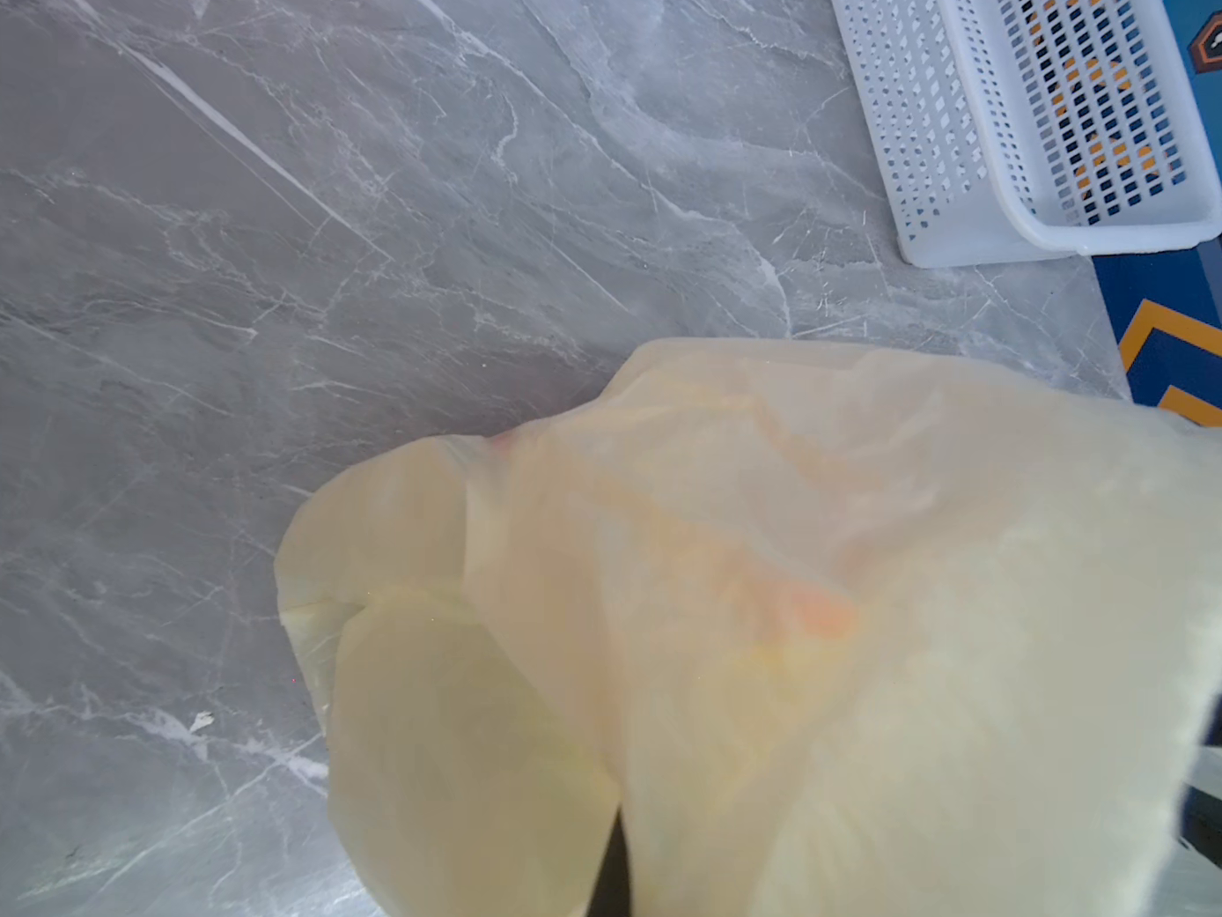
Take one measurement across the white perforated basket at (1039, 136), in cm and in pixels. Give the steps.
Real size ~ 25.4 cm
Edges: (866, 112), (1190, 89)
Size in the image = sqrt((1190 - 866)**2 + (112 - 89)**2) = 325 px
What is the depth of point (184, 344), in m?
0.255
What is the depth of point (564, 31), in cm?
36.2
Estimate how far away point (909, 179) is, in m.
0.418
